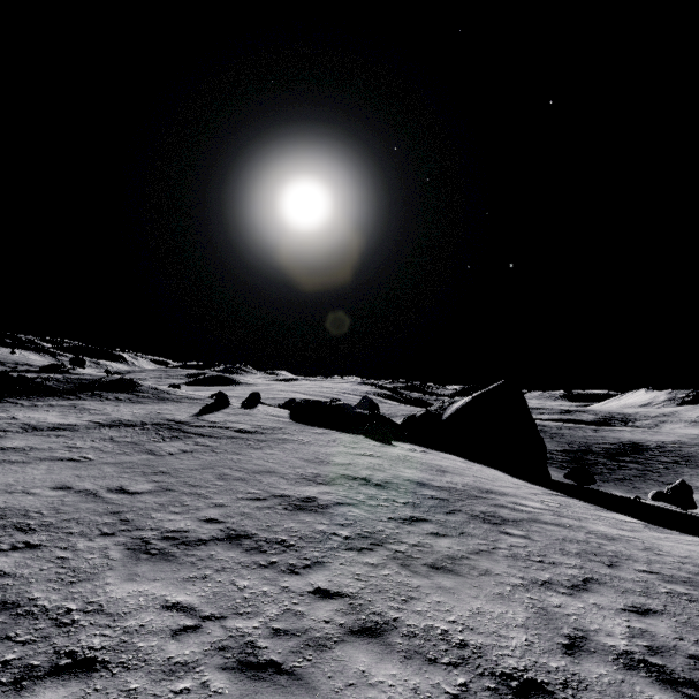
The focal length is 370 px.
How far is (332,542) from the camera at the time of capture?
8584 mm

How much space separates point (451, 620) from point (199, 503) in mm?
7404

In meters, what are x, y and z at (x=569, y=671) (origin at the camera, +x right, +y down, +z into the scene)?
(3.08, 4.55, 5.13)

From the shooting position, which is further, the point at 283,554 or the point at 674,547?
the point at 674,547

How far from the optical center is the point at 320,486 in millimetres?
12986

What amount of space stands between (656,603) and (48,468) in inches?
683

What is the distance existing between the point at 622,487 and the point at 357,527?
139 feet

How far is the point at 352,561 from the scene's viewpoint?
7.79 meters

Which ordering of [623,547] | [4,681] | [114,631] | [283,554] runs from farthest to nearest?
[623,547] > [283,554] > [114,631] > [4,681]

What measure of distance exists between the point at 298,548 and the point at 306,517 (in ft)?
6.04

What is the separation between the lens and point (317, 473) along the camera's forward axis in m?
14.5

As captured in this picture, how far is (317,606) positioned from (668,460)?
6405cm

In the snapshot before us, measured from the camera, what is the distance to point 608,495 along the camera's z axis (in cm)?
1863

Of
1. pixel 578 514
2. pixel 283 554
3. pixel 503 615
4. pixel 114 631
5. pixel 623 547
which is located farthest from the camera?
pixel 578 514

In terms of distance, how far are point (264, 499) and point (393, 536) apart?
4.19 metres

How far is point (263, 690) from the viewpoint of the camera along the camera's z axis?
442 cm

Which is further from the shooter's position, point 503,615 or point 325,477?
point 325,477

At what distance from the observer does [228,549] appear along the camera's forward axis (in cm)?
788

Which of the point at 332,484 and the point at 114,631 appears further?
the point at 332,484

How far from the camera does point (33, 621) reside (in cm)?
524

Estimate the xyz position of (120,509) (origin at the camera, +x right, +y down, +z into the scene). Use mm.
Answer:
(-6067, 4274, 9593)

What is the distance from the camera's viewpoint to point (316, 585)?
678cm

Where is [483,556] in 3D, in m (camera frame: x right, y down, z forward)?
(3.10, 4.85, 8.51)
